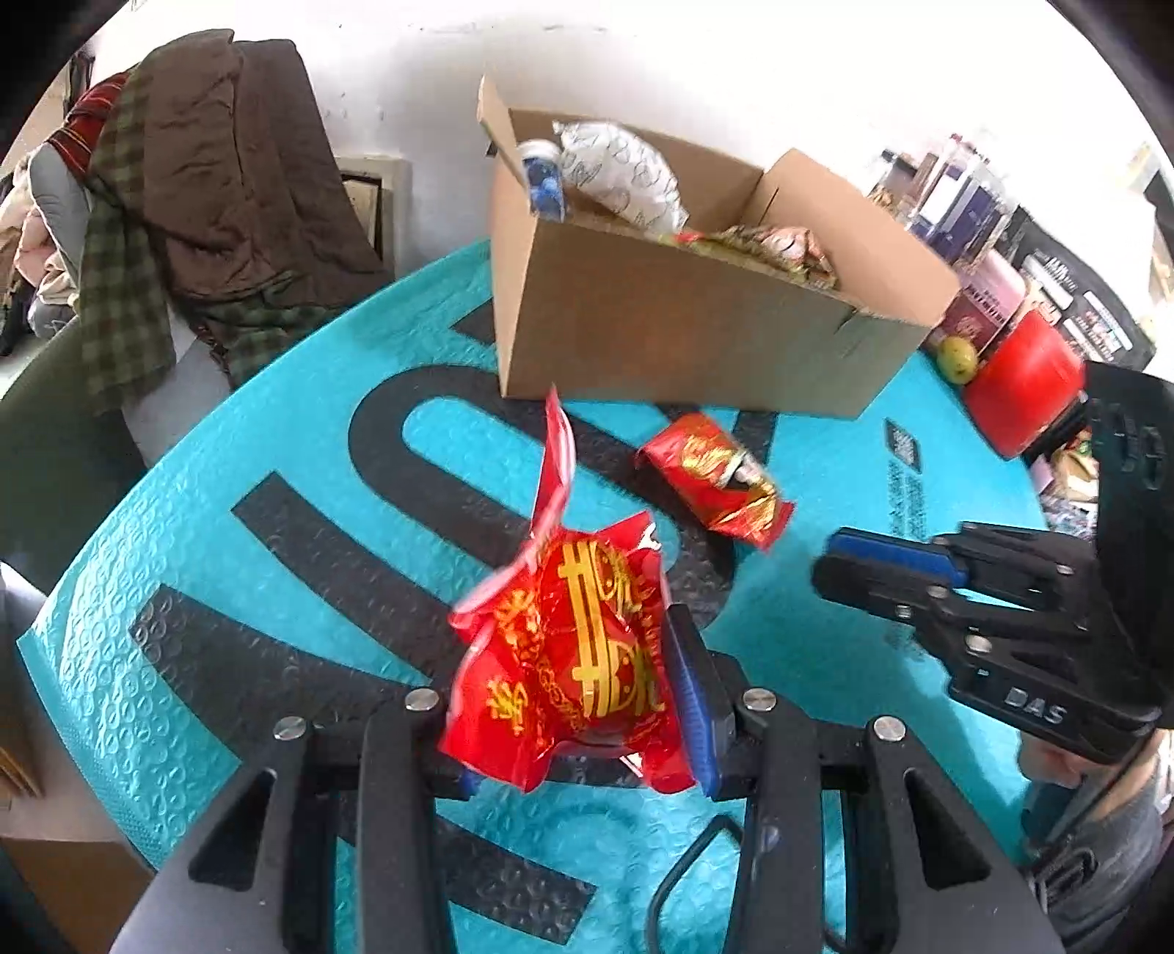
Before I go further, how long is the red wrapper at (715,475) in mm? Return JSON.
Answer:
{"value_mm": 58}
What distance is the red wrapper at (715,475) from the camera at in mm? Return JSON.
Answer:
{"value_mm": 158}
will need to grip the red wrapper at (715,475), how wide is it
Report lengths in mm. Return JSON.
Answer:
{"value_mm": 30}
